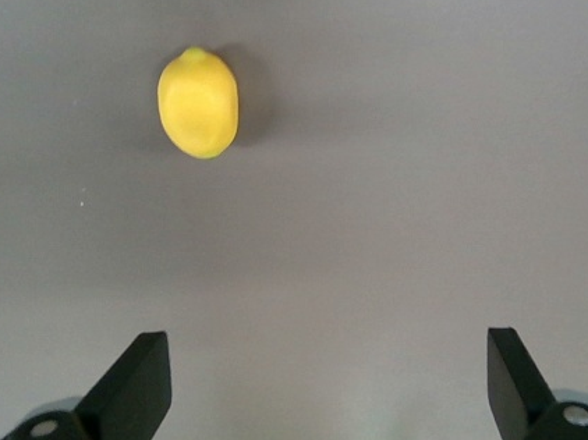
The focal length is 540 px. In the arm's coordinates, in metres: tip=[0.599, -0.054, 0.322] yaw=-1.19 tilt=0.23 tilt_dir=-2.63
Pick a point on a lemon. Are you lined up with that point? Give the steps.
Lemon: at (198, 85)
Spot straight below the gripper: (337, 86)
Gap right in the image ≈ -0.105 m
Gap up in the image ≈ 0.015 m
Image right, in the arm's axes = (cos(yaw), sin(yaw)) = (cos(-1.19), sin(-1.19)) = (0.372, -0.928)
Image up, in the arm's axes = (-sin(yaw), cos(yaw)) = (0.928, 0.372)
Move = gap right * image right + gap up * image up = -0.105 * (0.372, -0.928) + 0.015 * (0.928, 0.372) = (-0.025, 0.103) m
Goal = tip + move = (0.599, -0.054) + (-0.025, 0.103) = (0.574, 0.049) m
Distance to move = sqrt((-0.025)^2 + 0.103^2) = 0.106 m
Lined up (within 0.02 m)? 0.106 >= 0.02, so no
